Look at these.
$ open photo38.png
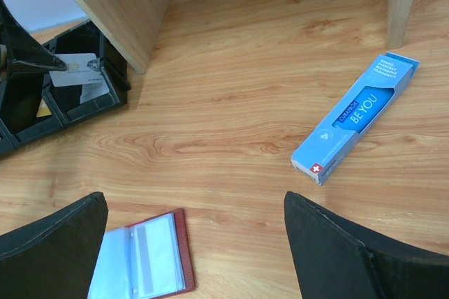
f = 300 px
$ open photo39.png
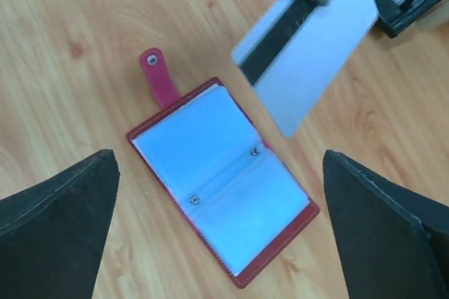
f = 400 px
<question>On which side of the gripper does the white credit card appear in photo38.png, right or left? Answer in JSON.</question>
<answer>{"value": "left"}</answer>
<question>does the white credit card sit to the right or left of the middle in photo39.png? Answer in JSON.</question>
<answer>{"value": "right"}</answer>
